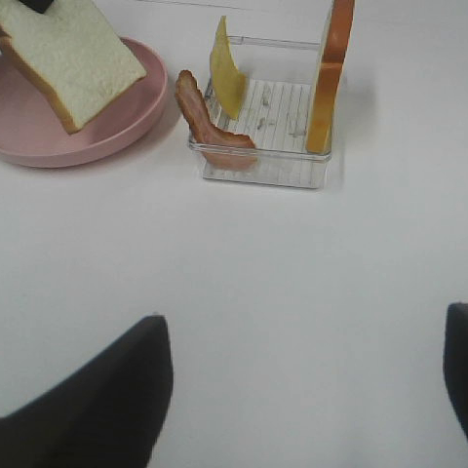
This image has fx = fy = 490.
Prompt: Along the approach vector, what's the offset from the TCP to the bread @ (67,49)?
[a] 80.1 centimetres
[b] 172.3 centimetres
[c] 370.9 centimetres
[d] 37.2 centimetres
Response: [d]

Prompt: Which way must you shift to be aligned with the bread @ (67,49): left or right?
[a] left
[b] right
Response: [a]

